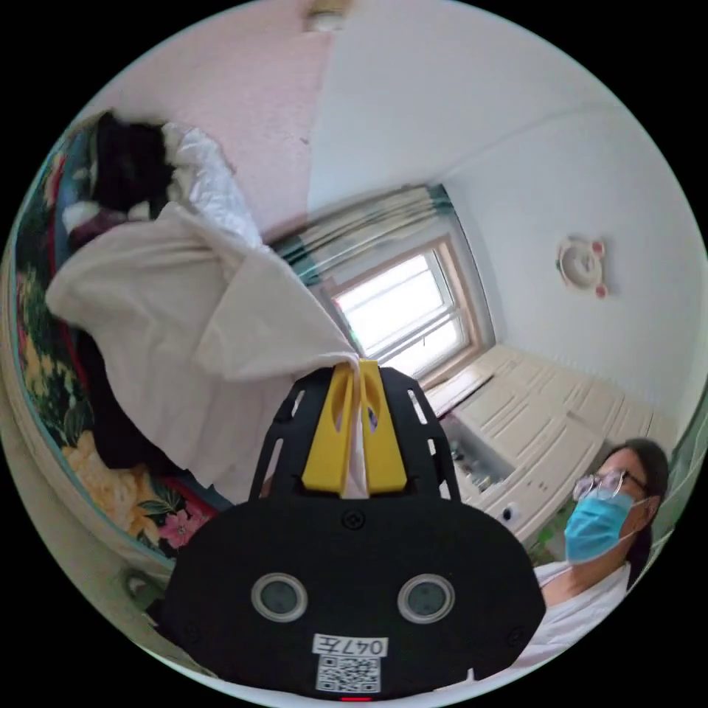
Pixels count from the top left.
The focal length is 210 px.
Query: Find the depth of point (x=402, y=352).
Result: Looks like 295.5 centimetres.
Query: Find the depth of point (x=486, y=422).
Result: Looks like 194.0 centimetres.
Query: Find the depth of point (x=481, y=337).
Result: Looks like 288.6 centimetres.
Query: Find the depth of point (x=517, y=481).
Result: Looks like 130.1 centimetres.
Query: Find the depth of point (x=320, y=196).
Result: Looks like 133.1 centimetres.
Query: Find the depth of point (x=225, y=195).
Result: Looks like 38.5 centimetres.
